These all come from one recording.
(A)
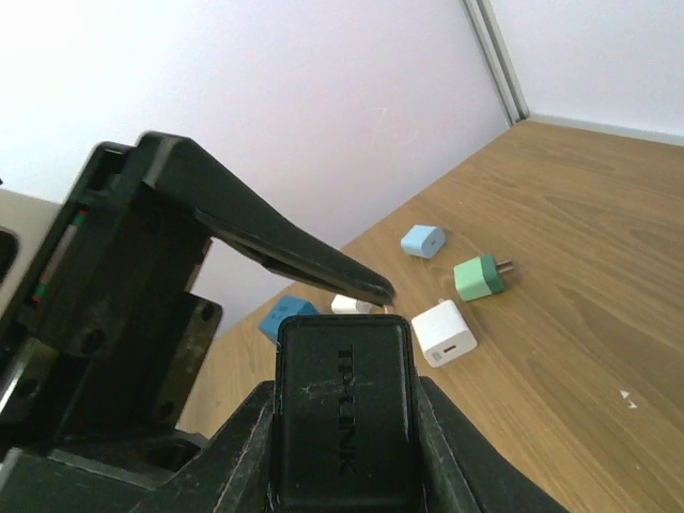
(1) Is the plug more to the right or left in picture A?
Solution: Right
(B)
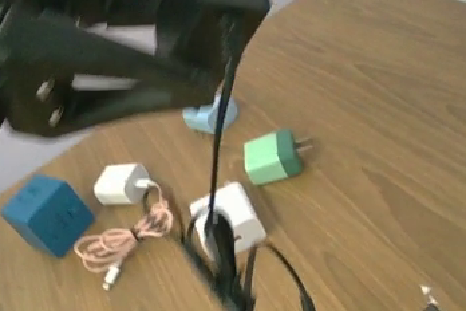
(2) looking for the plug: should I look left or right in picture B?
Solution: Left
